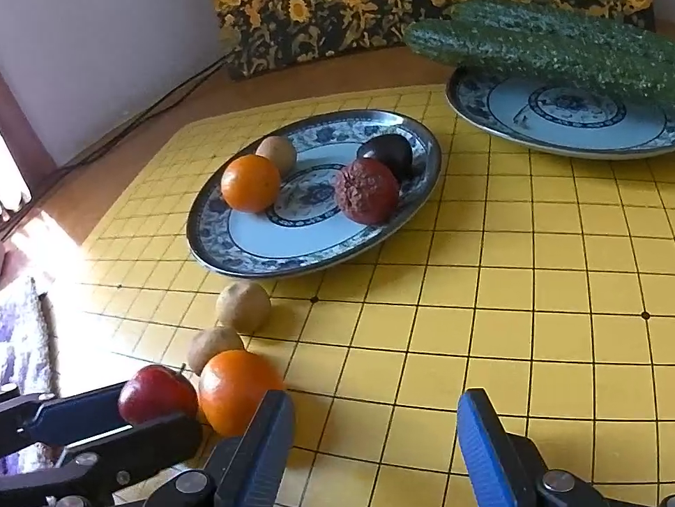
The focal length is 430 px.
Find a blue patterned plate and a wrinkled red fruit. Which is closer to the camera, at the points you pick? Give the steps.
Blue patterned plate: pixel (301, 234), depth: about 21.6 cm
Wrinkled red fruit: pixel (367, 190), depth: about 18.8 cm
Depths: 18.8 < 21.6
Closer to the camera: wrinkled red fruit
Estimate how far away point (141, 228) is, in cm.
27.3
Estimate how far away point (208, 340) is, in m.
0.158
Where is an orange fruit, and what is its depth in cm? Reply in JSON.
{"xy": [236, 379], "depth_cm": 13.5}
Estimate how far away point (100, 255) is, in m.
0.267
